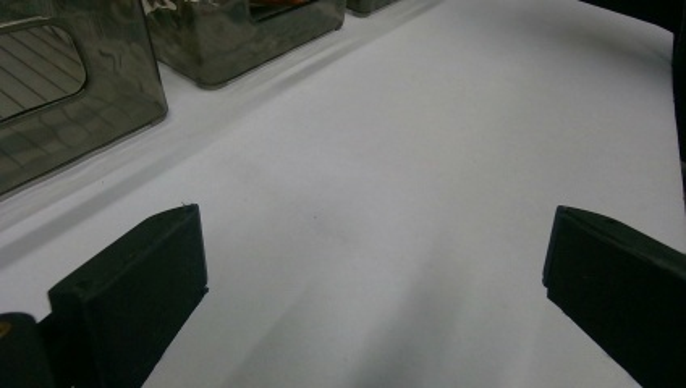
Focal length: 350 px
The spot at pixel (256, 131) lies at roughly 20 cm from the camera.
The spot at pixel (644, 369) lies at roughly 6 cm from the camera.
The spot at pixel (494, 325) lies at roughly 14 cm from the camera.
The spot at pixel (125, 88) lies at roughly 16 cm from the camera.
